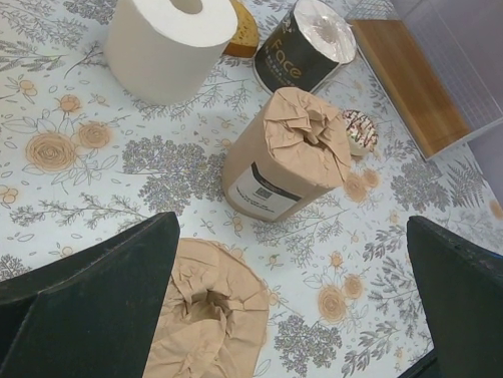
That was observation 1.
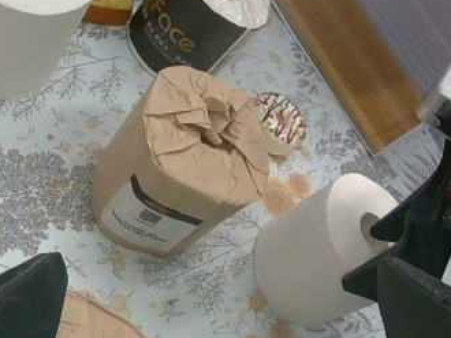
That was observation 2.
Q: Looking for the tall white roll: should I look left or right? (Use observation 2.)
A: right
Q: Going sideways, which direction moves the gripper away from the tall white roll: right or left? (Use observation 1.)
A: right
